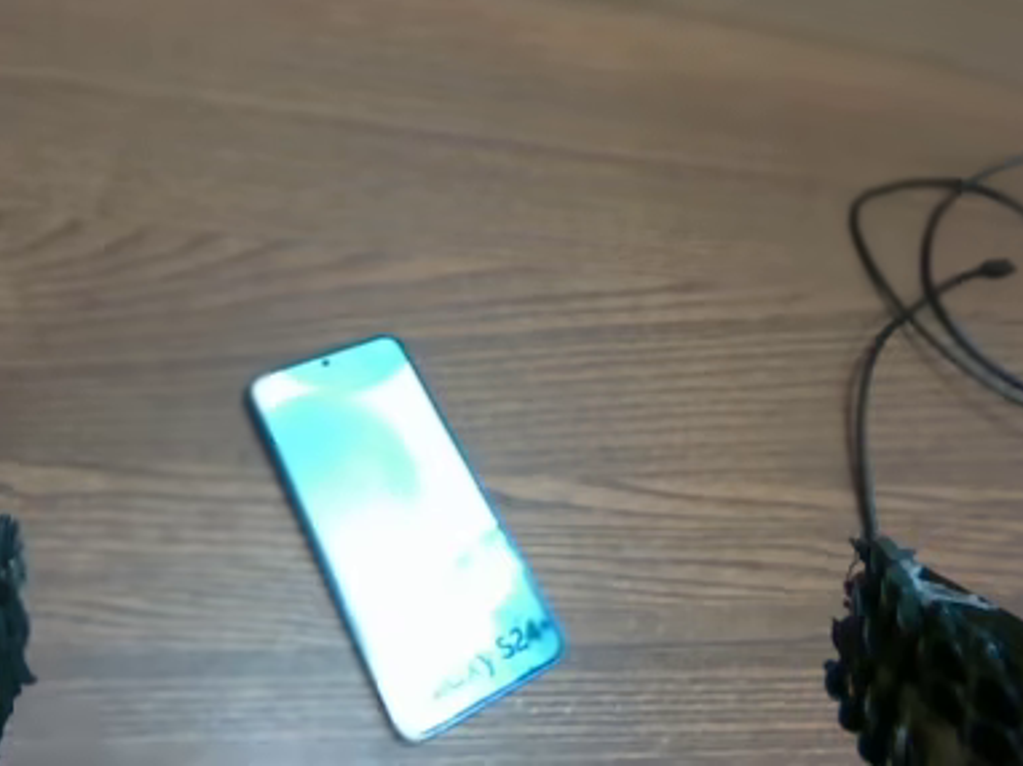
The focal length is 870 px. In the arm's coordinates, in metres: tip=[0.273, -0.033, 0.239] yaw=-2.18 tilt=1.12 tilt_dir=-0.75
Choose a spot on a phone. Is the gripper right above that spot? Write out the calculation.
Phone: pixel (445, 609)
Spot straight below the gripper: below the picture
Offset right in the picture ≈ 0.073 m
Offset up in the picture ≈ 0.072 m
Picture right, in the arm's axes = (cos(yaw), sin(yaw)) = (cos(-2.18), sin(-2.18)) = (-0.572, -0.820)
Picture up, in the arm's axes = (-sin(yaw), cos(yaw)) = (0.820, -0.572)
Move = offset right × picture right + offset up × picture up = 0.073 × (-0.572, -0.820) + 0.072 × (0.820, -0.572) = (0.017, -0.101) m
New position = tip + move = (0.273, -0.033) + (0.017, -0.101) = (0.290, -0.134) m
Distance to move = √(0.017² + (-0.101)²) = 0.102 m
Lined up (within 0.02 m)? 0.102 ≥ 0.02, so no
